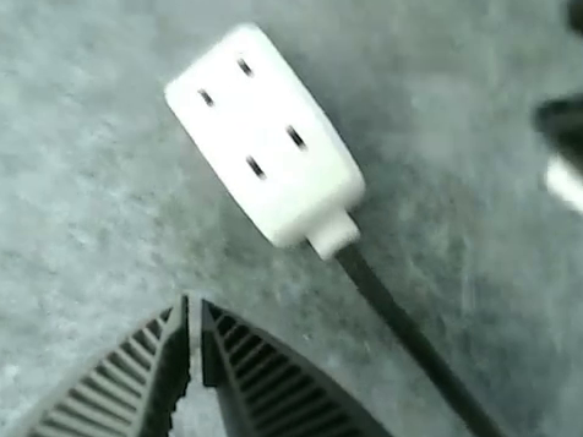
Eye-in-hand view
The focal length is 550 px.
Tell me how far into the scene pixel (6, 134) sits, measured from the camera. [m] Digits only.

0.169

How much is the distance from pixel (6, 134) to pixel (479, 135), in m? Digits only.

0.139

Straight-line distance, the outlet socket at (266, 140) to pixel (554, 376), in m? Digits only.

0.091

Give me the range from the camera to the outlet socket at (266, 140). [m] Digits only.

0.135

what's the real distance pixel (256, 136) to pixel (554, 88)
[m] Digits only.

0.076

